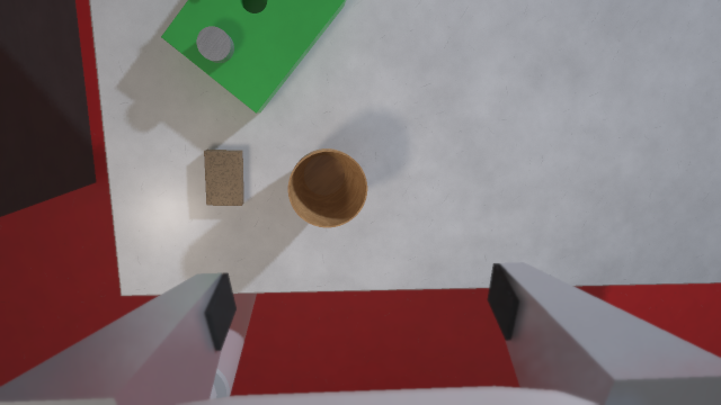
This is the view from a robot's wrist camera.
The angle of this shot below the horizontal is 74°.
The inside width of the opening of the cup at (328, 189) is 7cm.
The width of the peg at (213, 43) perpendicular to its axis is 3cm.
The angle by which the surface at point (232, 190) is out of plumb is 90°.
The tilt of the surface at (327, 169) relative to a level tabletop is 0°.
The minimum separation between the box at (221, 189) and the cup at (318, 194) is 6cm.
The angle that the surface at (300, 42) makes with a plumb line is 89°.
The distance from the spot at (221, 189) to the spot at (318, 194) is 10cm.
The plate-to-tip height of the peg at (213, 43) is 2cm.
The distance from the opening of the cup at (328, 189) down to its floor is 8cm.
